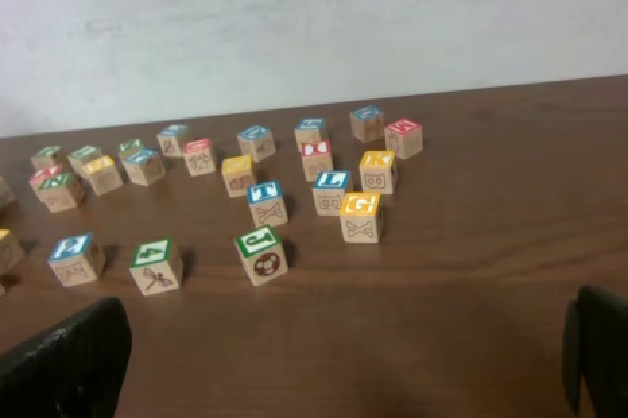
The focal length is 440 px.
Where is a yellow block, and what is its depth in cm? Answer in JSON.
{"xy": [361, 202], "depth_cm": 35.5}
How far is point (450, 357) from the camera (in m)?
0.262
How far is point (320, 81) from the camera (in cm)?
60.9
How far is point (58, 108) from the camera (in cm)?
66.4
